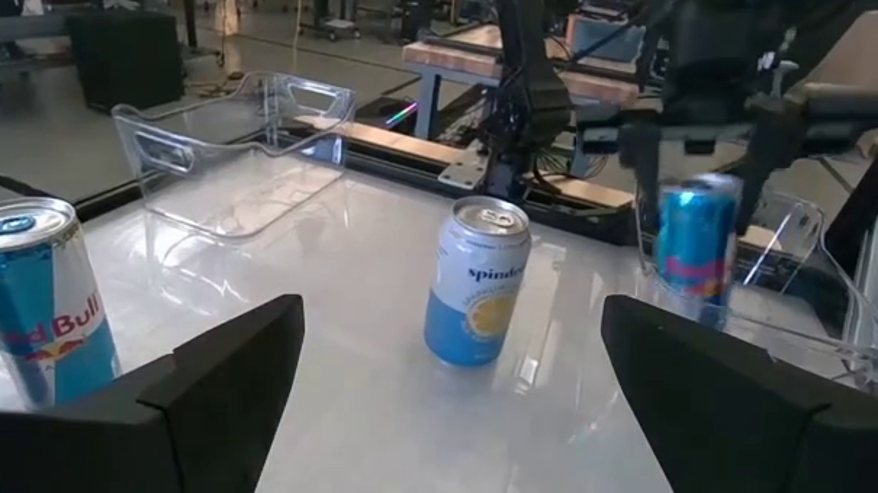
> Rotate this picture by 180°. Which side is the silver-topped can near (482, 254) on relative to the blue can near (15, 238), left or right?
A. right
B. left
B.
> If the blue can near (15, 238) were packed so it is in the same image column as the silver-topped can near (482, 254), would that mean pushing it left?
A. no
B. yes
A.
